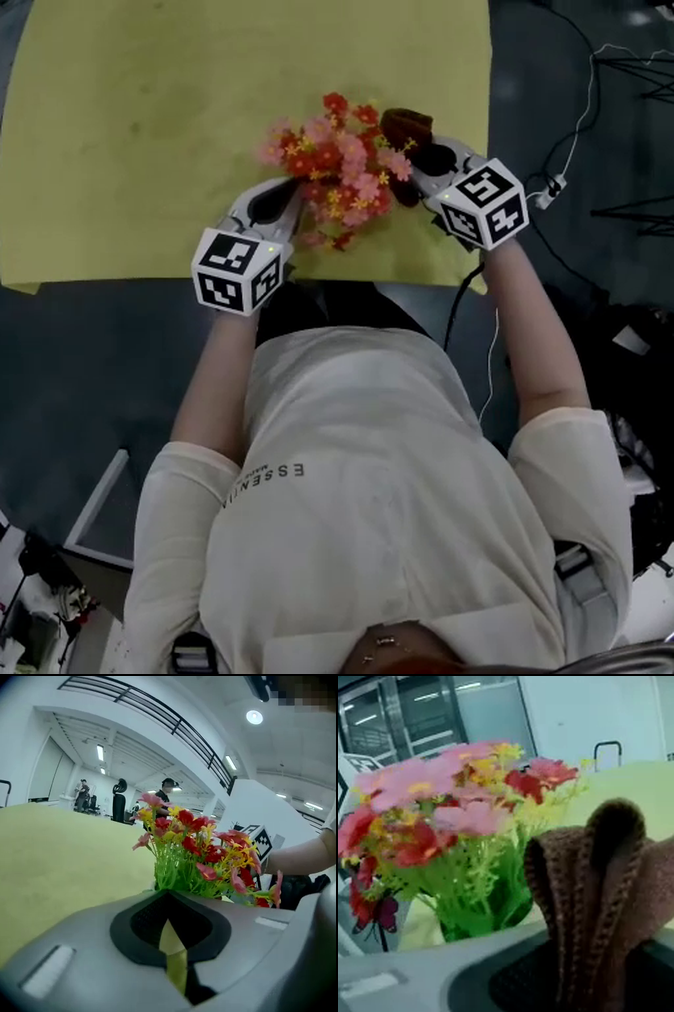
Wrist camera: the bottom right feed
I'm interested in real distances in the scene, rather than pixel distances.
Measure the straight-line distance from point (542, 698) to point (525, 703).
roughly 0.26 meters
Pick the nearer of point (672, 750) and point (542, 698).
Looks like point (542, 698).
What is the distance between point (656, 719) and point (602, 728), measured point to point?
The distance is about 1.22 meters.
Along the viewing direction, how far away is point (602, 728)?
I'd say 2.55 meters.
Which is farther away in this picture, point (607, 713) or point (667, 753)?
The farther one is point (667, 753).
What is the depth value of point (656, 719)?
That's 2.49 meters.
